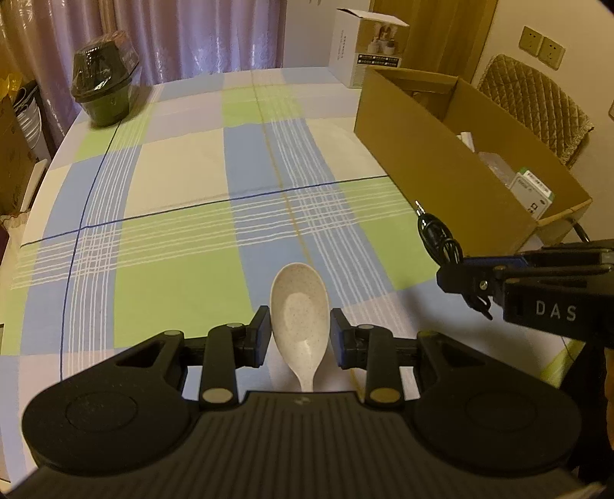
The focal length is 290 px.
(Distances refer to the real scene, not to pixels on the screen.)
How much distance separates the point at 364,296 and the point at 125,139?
0.469 m

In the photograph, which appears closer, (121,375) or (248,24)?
(121,375)

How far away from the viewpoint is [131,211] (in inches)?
12.75

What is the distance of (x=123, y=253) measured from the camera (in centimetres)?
28.6

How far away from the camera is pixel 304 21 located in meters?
0.921

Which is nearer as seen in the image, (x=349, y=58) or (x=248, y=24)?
(x=349, y=58)

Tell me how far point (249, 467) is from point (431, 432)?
3.6 centimetres

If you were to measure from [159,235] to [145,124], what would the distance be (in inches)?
11.32

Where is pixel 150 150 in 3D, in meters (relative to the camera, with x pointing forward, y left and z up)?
(0.399, 0.247, 0.155)

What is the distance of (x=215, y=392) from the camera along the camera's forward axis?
0.205ft

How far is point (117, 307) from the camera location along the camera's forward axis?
248 millimetres

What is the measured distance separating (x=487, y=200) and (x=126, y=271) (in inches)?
15.10

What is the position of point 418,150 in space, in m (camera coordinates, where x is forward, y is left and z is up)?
(0.319, -0.141, 0.118)

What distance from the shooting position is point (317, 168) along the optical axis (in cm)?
39.7

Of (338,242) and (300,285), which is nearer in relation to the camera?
(300,285)

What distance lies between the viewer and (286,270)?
15.8cm

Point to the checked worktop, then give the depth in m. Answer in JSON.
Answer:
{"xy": [173, 250], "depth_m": 0.297}

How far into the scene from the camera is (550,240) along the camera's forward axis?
251 mm
